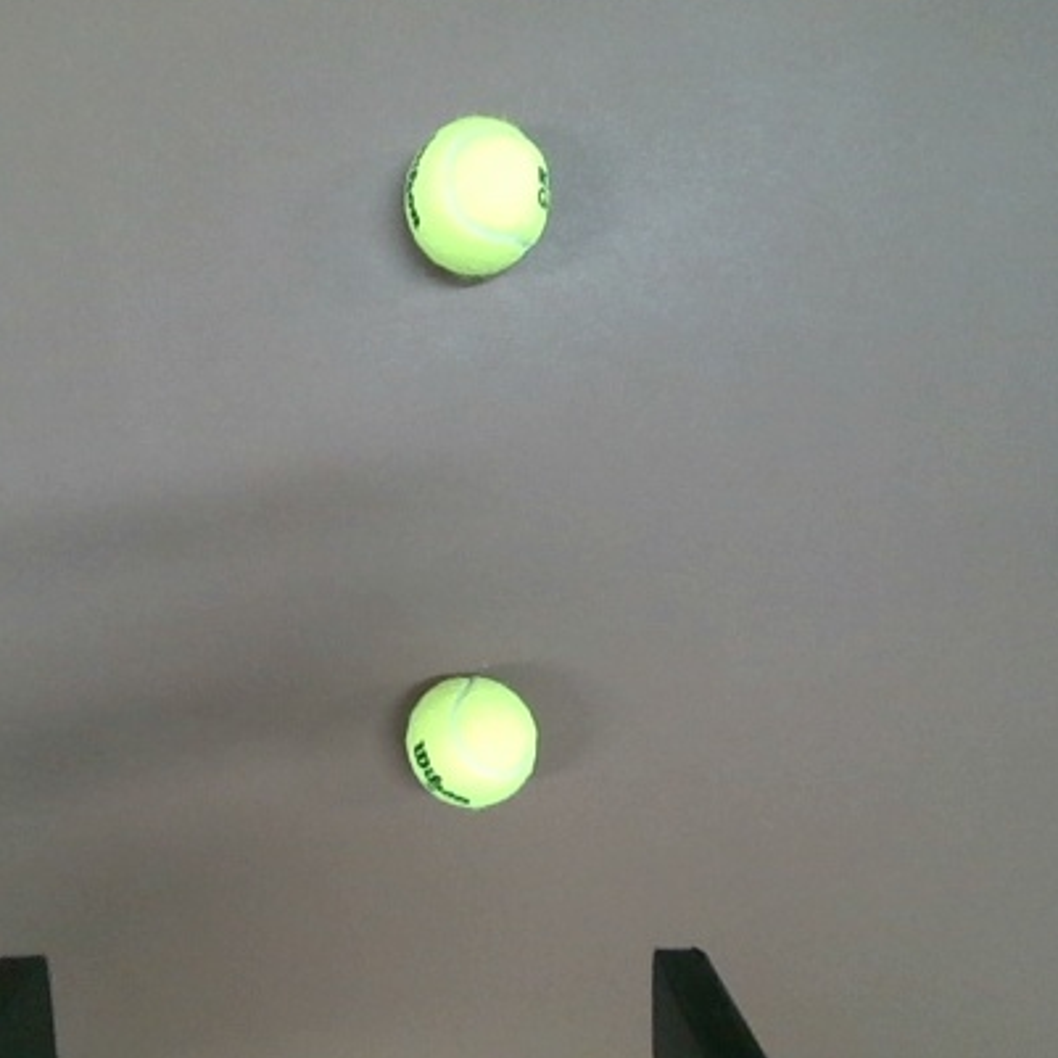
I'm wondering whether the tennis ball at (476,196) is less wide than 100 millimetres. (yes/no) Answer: Yes
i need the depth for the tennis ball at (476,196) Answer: 44.7 centimetres, roughly.
